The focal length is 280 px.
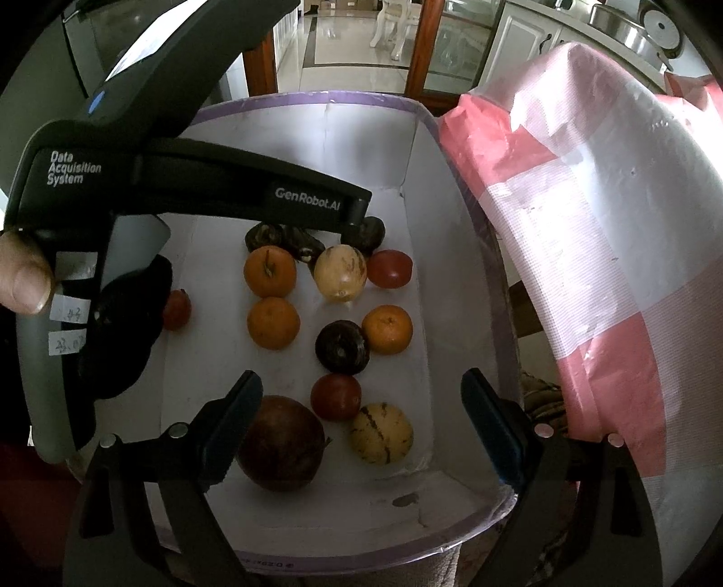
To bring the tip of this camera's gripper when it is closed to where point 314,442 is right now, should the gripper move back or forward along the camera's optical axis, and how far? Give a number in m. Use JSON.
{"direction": "forward", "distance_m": 0.024}

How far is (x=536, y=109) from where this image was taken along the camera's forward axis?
0.220 ft

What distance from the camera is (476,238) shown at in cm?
15.0

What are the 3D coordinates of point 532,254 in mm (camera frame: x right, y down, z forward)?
(48, -13, 68)

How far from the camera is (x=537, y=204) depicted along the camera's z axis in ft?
0.225

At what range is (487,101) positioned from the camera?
0.080 meters

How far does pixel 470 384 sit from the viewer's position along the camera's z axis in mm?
104

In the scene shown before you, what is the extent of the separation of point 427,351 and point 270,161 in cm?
18.7

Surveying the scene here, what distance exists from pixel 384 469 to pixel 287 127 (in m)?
0.309

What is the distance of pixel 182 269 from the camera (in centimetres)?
23.7

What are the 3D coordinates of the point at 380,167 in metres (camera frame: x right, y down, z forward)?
(0.018, -0.140, 0.271)

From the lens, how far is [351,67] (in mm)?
1290

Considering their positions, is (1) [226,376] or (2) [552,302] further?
(1) [226,376]

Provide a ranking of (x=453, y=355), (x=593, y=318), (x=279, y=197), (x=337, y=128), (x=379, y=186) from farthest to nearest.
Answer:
(x=379, y=186) → (x=337, y=128) → (x=453, y=355) → (x=279, y=197) → (x=593, y=318)

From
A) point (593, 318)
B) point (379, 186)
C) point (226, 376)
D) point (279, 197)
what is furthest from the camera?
point (379, 186)

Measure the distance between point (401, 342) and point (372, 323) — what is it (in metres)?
0.025

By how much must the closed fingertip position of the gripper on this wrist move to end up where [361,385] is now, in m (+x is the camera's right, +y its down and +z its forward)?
(-0.002, 0.029, 0.077)

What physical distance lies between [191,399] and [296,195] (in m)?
0.197

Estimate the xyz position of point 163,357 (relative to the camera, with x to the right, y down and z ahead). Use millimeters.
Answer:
(-177, 51, 197)

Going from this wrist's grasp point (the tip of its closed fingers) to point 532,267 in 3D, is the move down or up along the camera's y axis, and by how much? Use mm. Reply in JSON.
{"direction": "up", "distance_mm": 46}

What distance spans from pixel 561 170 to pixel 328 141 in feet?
0.769

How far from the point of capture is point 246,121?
207 mm

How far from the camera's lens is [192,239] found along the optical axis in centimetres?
25.2

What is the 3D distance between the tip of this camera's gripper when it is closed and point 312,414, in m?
0.062

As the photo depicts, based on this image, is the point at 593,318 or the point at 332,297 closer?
the point at 593,318

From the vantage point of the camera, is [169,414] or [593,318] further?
[169,414]

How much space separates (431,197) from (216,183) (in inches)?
7.21
